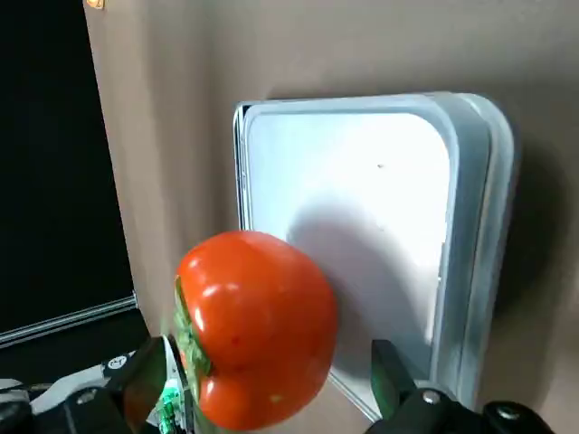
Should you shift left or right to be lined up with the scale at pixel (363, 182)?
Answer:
Right.
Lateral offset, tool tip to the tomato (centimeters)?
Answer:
0.5 cm left.
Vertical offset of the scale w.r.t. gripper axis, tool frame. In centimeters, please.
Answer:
7.0 cm up.
